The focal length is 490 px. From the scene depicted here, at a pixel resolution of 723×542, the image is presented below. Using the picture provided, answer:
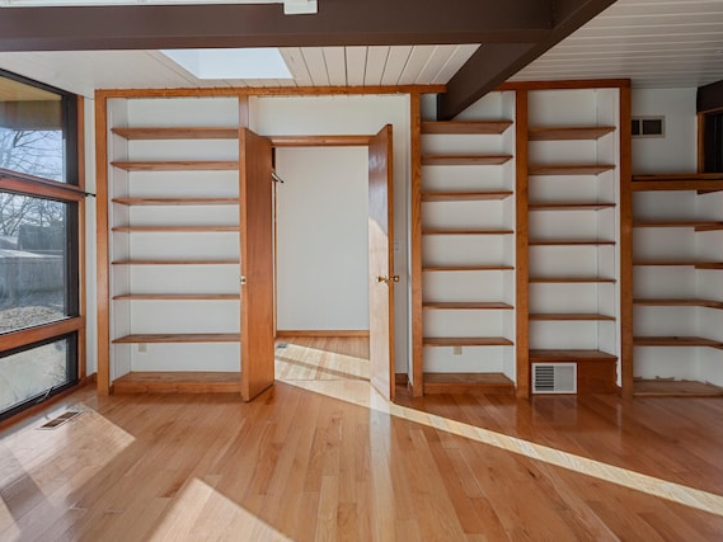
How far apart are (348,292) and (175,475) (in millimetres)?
4435

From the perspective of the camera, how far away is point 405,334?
4.27 metres

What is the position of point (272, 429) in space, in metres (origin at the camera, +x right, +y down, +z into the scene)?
(-0.58, 1.04, 3.16)

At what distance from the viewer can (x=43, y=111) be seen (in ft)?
12.1

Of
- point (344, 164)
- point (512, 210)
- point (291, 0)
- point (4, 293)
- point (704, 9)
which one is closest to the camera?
point (291, 0)

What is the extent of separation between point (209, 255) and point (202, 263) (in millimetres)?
291

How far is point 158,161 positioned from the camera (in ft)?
13.5

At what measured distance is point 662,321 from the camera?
414 cm

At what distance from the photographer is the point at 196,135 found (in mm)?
4002

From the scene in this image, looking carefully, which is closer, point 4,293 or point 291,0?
point 291,0

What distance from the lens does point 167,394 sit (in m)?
3.93

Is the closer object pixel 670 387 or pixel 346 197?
pixel 670 387

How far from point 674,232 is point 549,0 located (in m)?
2.66

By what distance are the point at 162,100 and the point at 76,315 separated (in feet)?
6.47

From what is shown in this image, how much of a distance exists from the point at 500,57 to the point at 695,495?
8.16 ft

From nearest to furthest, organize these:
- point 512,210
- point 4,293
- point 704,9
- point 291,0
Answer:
point 291,0 < point 704,9 < point 4,293 < point 512,210

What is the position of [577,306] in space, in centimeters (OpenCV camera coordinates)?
(182, 30, 417)

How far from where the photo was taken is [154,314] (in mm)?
4224

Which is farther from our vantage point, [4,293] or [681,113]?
[681,113]

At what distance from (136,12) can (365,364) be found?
3.65 m

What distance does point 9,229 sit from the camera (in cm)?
330

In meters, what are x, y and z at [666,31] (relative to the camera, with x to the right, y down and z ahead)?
(1.85, -1.46, 3.01)

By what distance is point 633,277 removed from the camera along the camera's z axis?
4076 mm
